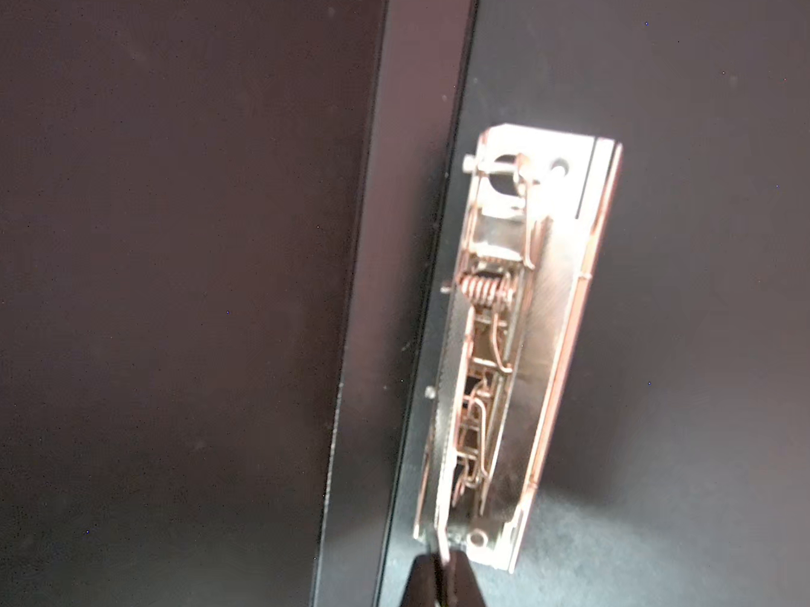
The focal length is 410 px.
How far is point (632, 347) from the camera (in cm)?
9.1
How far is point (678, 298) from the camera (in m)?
0.087
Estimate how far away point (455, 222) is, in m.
0.093
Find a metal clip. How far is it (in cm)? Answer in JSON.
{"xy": [512, 358], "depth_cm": 9.1}
